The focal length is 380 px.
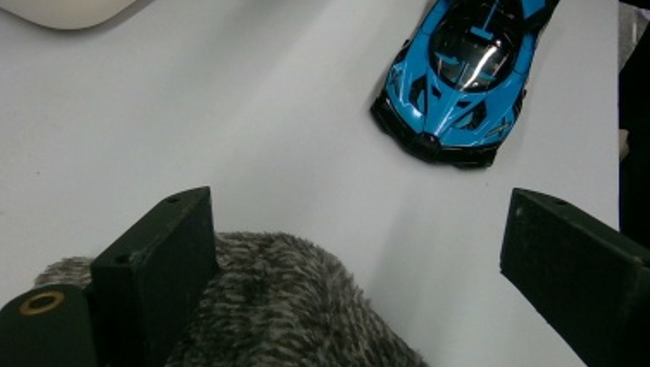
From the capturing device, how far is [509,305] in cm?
15.6

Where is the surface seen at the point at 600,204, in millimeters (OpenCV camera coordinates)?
(139, 10, 187)

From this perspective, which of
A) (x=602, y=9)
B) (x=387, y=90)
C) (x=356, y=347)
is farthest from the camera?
(x=602, y=9)

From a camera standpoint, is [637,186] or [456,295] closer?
[456,295]

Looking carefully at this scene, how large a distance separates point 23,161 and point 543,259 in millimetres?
204

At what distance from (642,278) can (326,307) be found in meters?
0.069

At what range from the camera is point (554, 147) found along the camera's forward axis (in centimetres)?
20.2

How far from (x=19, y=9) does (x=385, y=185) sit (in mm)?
205

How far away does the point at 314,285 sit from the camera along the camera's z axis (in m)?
0.107

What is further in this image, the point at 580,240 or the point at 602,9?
the point at 602,9

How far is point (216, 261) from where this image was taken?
0.112m

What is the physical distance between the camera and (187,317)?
79mm

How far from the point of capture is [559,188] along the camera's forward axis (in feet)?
0.620

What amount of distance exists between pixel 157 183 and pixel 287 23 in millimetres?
128

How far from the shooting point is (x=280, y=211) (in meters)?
0.167

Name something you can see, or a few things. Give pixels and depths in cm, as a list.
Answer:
- cloth (295, 319): 9.5 cm
- car (464, 69): 18.8 cm

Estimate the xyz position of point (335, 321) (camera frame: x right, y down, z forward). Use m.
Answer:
(0.003, 0.045, 0.122)

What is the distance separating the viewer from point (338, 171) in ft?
0.592
